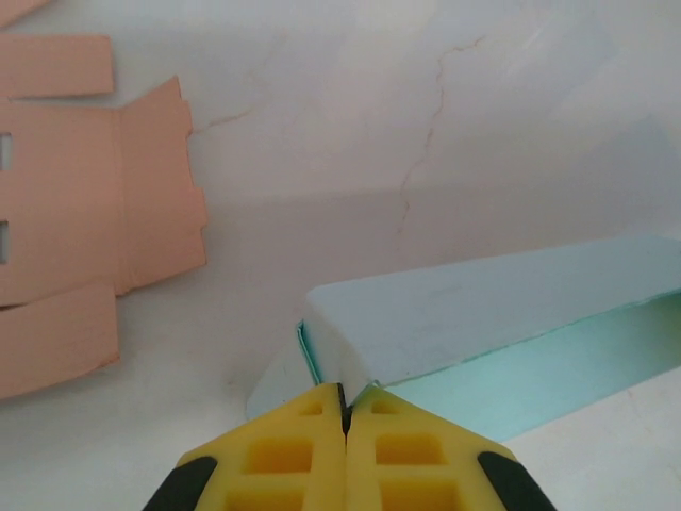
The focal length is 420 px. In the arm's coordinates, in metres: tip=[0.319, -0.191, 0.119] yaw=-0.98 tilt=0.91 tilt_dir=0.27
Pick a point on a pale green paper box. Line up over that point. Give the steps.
Pale green paper box: pixel (499, 309)
Spot straight below the gripper: (348, 410)
Gap right in the picture ≈ 0.038 m
Gap up in the picture ≈ 0.024 m
Picture right, in the arm's axes = (cos(yaw), sin(yaw)) = (cos(-0.98), sin(-0.98)) = (0.557, -0.830)
Picture up, in the arm's axes = (-sin(yaw), cos(yaw)) = (0.830, 0.557)
Move = gap right * picture right + gap up * picture up = 0.038 * (0.557, -0.830) + 0.024 * (0.830, 0.557) = (0.041, -0.018) m
Target = tip + move = (0.319, -0.191) + (0.041, -0.018) = (0.360, -0.209) m
Distance to move = sqrt(0.041^2 + (-0.018)^2) = 0.045 m
Lined up already (within 0.02 m)? 0.045 >= 0.02, so no
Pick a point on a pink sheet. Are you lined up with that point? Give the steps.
Pink sheet: pixel (75, 224)
Spot straight below the gripper: (348, 410)
Gap right in the picture ≈ -0.087 m
Gap up in the picture ≈ 0.082 m
Picture right, in the arm's axes = (cos(yaw), sin(yaw)) = (cos(-0.98), sin(-0.98)) = (0.557, -0.830)
Picture up, in the arm's axes = (-sin(yaw), cos(yaw)) = (0.830, 0.557)
Move = gap right * picture right + gap up * picture up = -0.087 * (0.557, -0.830) + 0.082 * (0.830, 0.557) = (0.020, 0.118) m
Target = tip + move = (0.319, -0.191) + (0.020, 0.118) = (0.339, -0.073) m
Distance to move = sqrt(0.020^2 + 0.118^2) = 0.120 m
Lined up (within 0.02 m)? 0.120 >= 0.02, so no
